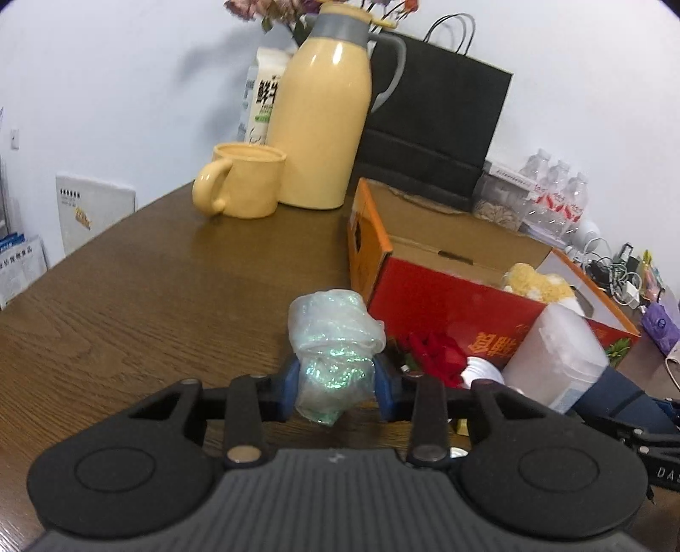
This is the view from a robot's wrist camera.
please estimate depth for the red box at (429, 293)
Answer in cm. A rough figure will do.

20 cm

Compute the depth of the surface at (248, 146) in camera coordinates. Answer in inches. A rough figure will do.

16 in

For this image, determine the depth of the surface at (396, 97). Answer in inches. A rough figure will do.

19 in

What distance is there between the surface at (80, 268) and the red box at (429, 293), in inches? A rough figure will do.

12 in

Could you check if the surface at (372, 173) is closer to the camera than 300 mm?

No

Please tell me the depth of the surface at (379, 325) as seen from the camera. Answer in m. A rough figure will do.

0.16 m

